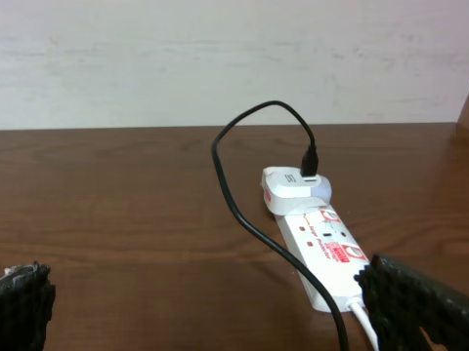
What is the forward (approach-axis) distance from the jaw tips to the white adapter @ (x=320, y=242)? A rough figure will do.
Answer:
18 centimetres
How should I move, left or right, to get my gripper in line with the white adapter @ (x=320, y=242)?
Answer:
Right
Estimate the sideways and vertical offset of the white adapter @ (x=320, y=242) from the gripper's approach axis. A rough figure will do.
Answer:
Right 12 centimetres, down 11 centimetres
